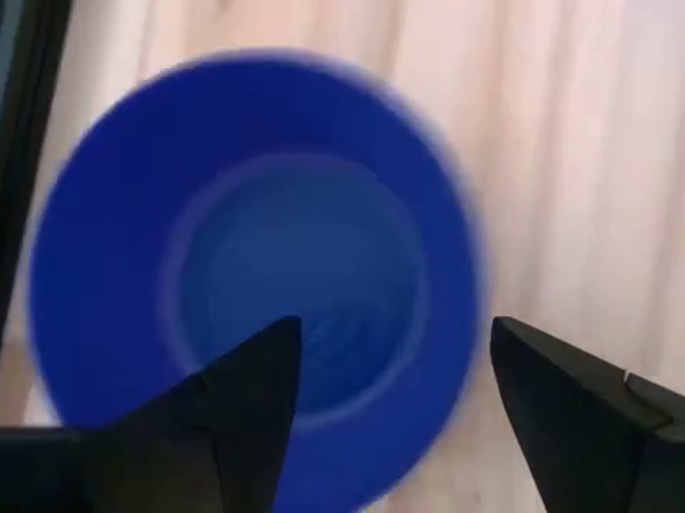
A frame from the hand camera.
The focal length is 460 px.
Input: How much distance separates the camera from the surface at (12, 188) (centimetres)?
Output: It's 17.7 centimetres away.
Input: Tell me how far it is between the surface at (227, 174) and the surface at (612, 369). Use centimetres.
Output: Close to 12.7 centimetres.
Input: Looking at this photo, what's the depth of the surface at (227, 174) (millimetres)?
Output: 157 millimetres or so.
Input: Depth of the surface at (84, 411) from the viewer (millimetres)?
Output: About 123 millimetres from the camera.
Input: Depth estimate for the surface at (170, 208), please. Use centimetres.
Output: It's roughly 15.2 centimetres from the lens.
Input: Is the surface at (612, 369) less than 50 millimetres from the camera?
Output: Nope
